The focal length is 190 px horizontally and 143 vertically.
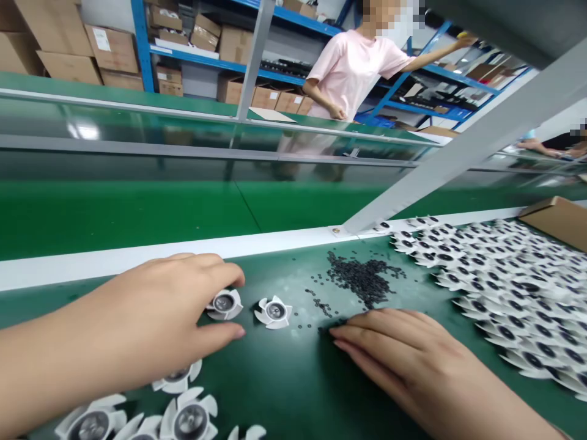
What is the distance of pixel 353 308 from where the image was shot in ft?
0.814

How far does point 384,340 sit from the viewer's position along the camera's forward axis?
6.90 inches

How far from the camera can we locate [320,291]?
0.809ft

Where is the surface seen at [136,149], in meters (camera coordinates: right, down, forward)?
(-0.550, -0.336, 0.558)

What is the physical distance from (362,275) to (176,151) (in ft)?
2.333

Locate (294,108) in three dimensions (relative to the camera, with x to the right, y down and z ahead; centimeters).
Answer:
(-0.1, -166.5, 217.5)

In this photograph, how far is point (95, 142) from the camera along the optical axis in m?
0.514

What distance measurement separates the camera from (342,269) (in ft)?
0.950

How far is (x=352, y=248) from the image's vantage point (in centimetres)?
33.2

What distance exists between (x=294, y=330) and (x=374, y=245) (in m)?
0.227

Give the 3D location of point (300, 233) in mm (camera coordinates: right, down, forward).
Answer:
(8, 28, 314)

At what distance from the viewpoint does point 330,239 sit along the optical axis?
0.326m

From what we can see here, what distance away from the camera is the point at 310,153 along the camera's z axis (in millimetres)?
1468

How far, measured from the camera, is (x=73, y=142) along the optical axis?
0.488 meters
